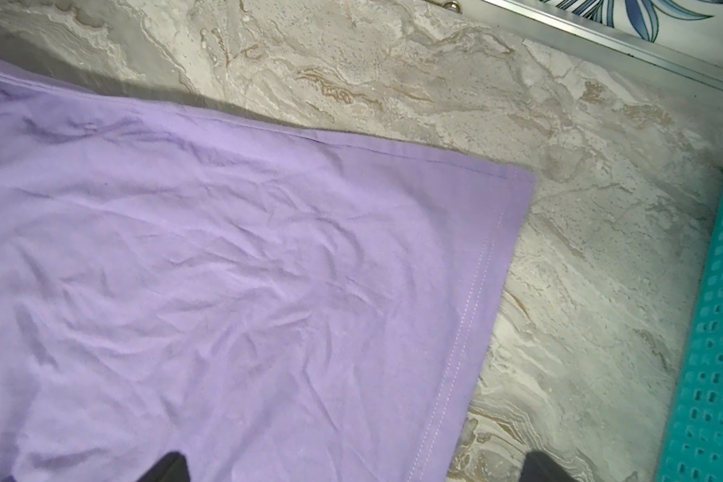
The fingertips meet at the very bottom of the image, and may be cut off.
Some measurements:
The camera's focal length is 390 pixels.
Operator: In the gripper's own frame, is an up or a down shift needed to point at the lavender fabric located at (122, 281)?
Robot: down
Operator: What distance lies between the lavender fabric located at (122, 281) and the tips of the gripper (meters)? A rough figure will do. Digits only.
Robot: 0.26
